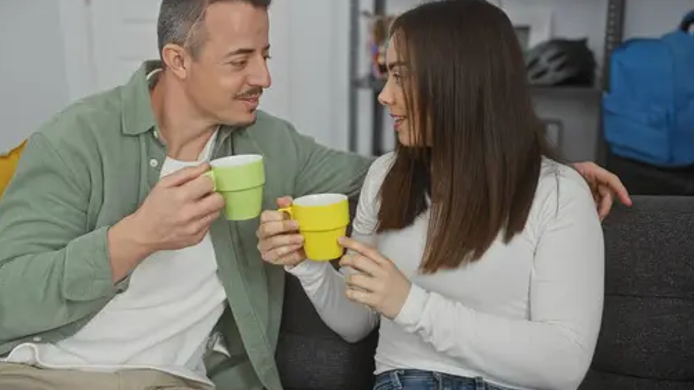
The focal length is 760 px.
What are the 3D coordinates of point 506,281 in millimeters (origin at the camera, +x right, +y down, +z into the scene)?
(265, 144, 1275)

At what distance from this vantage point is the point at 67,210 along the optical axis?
137 cm

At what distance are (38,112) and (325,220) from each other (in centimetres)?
356

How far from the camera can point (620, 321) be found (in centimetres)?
154

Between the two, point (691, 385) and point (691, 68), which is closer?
point (691, 385)

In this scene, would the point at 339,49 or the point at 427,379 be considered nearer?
the point at 427,379

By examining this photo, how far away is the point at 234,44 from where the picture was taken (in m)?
1.45

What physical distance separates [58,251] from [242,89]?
456mm

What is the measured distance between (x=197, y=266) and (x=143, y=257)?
20cm

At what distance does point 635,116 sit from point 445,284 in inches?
78.0

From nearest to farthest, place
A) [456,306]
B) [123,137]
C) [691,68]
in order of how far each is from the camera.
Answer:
[456,306]
[123,137]
[691,68]

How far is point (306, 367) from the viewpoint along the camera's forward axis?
1.64 metres

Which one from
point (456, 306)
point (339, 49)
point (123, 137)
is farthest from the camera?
point (339, 49)

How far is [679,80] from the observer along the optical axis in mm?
2873

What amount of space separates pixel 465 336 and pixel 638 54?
6.93ft

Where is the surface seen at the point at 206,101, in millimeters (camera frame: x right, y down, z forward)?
(-273, -181, 1464)

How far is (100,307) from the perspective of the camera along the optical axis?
1.36m

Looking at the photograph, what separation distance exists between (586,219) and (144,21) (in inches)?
132

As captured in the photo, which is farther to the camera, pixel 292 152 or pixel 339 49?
pixel 339 49

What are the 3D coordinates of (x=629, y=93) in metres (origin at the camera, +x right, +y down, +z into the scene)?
(1.10, -0.40, 2.99)

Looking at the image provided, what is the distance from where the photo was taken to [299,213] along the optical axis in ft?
3.90

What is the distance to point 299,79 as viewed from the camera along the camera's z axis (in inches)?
158

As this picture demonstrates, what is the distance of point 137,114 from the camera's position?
4.78 feet
